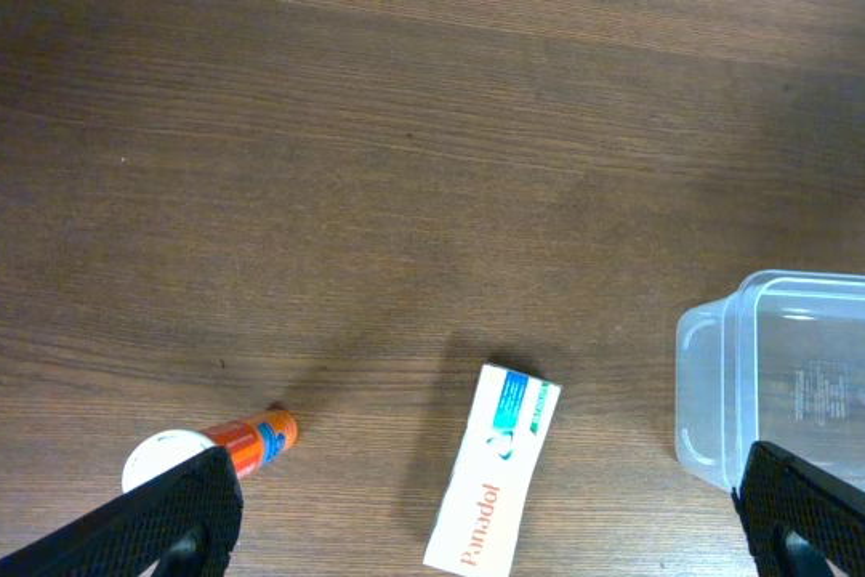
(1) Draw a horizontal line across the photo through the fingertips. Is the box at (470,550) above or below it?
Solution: In the photo, the box at (470,550) is below the fingertips.
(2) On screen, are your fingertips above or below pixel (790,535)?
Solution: The fingertips appear above pixel (790,535) in the photo.
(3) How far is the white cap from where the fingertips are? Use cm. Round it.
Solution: Around 15cm, I'd say.
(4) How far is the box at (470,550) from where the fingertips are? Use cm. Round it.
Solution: Around 24cm, I'd say.
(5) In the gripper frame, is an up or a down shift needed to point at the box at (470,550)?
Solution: You'd move down.
